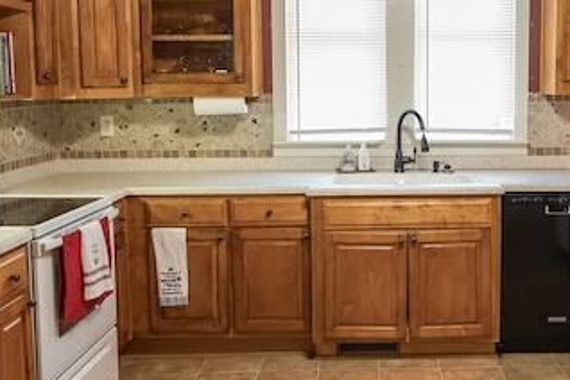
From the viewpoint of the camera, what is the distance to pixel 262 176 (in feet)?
12.2

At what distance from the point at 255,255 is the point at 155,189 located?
0.60 metres

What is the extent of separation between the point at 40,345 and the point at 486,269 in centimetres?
206

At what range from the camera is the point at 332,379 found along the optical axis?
3.26 meters

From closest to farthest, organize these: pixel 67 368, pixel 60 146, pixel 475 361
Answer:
pixel 67 368 → pixel 475 361 → pixel 60 146

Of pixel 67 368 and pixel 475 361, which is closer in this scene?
pixel 67 368

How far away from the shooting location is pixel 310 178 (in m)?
3.60

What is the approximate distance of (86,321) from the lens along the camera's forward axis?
115 inches

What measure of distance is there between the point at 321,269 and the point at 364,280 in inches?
8.9

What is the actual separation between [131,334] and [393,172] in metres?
1.64

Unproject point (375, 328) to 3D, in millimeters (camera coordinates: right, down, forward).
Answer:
(471, 710, 3418)

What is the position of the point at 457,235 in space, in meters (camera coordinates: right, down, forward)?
(0.88, 0.23, 3.31)

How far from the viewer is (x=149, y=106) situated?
13.2ft

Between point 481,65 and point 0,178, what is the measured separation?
2676 millimetres

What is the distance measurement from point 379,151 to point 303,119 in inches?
19.3

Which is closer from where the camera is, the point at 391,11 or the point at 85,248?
the point at 85,248

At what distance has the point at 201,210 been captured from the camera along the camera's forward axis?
3.45 m

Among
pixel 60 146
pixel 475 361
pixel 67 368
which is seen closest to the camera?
pixel 67 368

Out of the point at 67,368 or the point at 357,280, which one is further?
the point at 357,280

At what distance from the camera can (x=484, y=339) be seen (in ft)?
11.1

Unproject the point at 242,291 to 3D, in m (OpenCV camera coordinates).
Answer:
(-0.21, 0.52, 3.50)

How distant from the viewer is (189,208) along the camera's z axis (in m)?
3.45

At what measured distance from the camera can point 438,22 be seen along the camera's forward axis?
378cm
